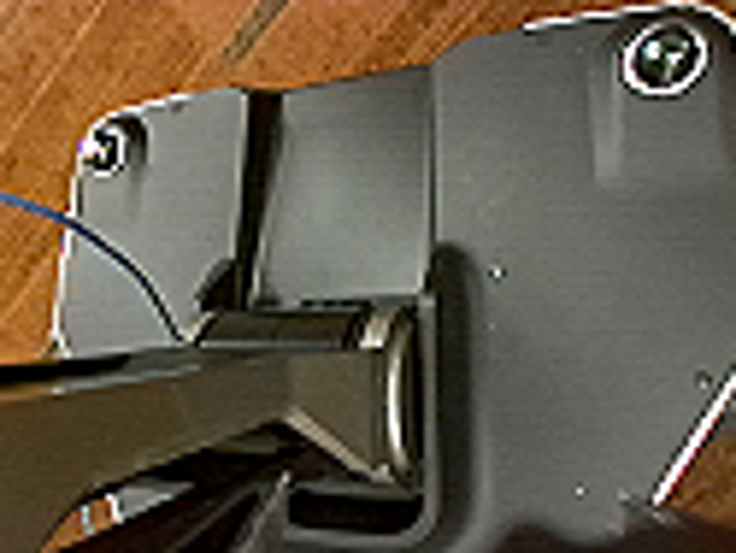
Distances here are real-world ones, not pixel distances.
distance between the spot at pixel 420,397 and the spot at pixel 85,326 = 0.383 meters
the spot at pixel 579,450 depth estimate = 0.374 meters
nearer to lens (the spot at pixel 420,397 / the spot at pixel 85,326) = The spot at pixel 420,397
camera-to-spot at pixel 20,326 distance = 0.968 meters
